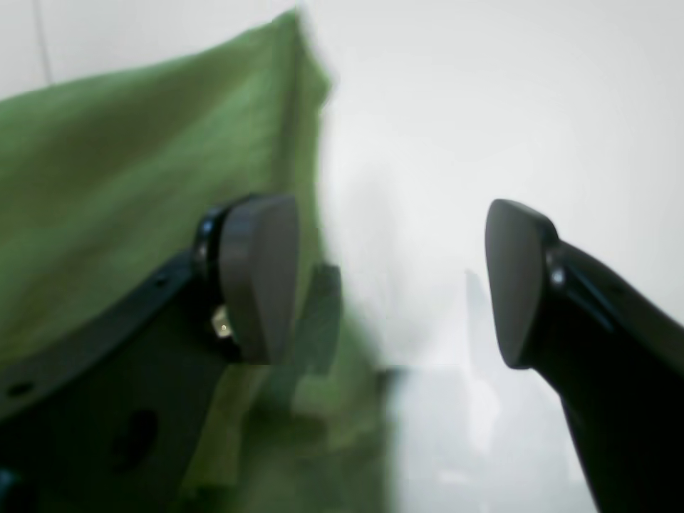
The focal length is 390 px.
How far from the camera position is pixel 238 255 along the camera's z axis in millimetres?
83

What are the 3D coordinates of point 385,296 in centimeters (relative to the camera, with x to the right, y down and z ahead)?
(2.0, 1.8, 17.5)

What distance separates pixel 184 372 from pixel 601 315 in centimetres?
7.8

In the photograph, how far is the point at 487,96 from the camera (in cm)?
18.3

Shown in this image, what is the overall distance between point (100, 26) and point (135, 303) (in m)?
0.175

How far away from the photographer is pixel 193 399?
8.2cm

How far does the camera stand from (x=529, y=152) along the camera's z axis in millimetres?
180

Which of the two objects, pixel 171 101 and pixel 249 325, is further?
pixel 171 101

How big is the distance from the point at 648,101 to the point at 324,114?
0.164 metres

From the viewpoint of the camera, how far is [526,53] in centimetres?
18.5

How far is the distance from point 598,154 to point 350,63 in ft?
0.423

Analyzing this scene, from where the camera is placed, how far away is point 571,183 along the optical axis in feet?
0.585

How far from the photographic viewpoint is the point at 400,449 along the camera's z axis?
0.168 m

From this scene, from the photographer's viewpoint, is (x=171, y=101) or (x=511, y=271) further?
(x=171, y=101)

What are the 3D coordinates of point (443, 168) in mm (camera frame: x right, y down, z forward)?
(48, -41, 180)

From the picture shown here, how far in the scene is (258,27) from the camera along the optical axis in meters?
0.185

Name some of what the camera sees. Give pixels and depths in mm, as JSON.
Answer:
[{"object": "table", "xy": [606, 127], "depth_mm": 180}]
